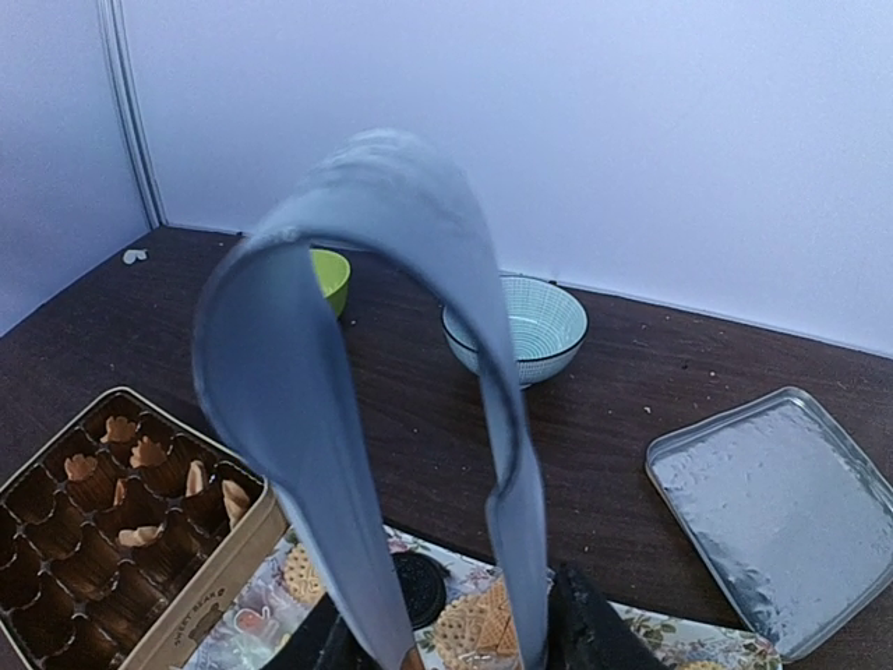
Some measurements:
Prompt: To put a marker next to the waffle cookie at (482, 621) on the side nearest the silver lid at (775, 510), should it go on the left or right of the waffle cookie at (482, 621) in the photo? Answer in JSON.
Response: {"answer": "right"}

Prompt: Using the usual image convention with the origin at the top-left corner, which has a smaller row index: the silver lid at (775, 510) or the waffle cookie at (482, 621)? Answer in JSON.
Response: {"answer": "the silver lid"}

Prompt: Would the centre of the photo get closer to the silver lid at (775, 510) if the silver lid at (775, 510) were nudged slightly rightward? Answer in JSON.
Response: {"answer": "no"}

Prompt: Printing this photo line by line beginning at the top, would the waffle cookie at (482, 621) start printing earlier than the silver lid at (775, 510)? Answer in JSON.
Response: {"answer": "no"}

